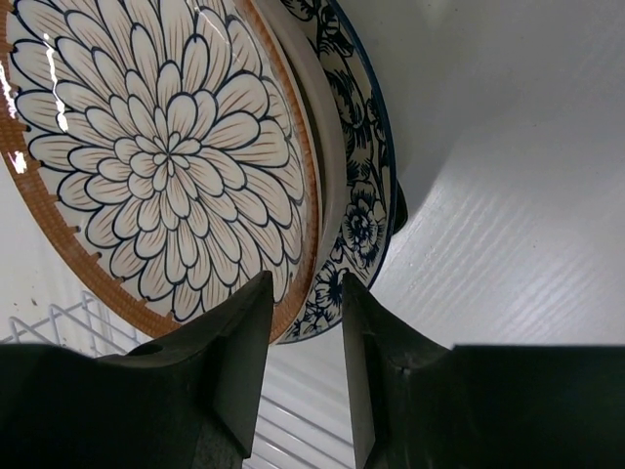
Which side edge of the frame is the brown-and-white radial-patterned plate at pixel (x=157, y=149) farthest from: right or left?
right
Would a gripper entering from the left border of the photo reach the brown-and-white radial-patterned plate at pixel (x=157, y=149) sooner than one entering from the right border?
yes
